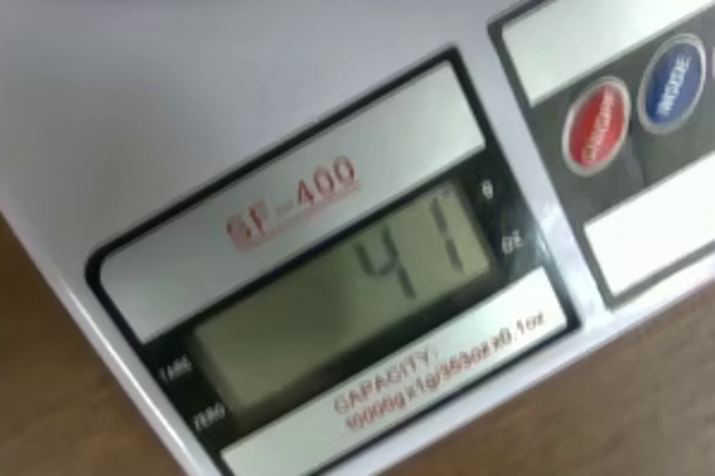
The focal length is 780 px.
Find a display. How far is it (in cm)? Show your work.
Location: (395, 269)
Endpoints: (209, 376), (474, 223)
Size in the image = √((474 − 209)² + (376 − 223)²) = 306 px
True size ≈ 5.1 cm
Distance from the camera = focal length × true size ÷ size in the image = 780 × 5.1 ÷ 306 = 13.0 cm
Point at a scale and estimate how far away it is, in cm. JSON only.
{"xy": [400, 82], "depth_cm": 12.1}
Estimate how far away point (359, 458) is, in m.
0.14
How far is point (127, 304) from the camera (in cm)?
12.4
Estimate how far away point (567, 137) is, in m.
0.13
